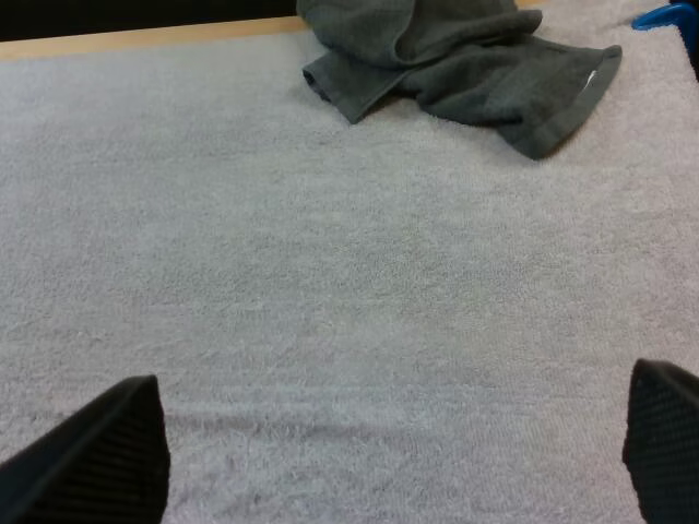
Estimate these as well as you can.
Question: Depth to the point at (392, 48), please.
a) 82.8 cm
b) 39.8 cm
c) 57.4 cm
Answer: c

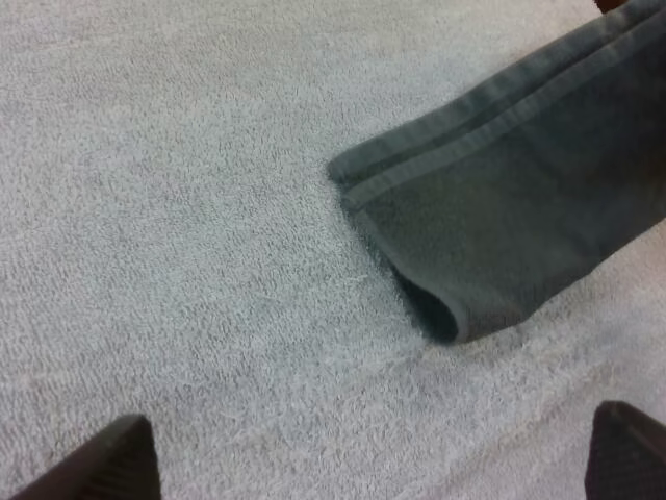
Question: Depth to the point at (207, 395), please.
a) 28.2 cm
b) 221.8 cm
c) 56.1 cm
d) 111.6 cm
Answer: a

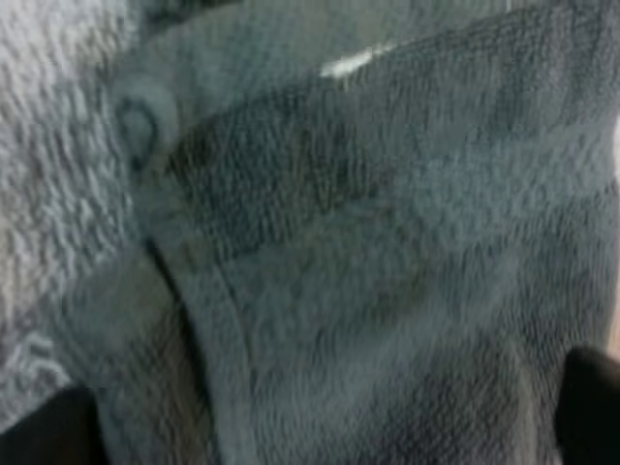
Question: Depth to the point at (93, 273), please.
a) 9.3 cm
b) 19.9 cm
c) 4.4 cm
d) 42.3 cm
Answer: a

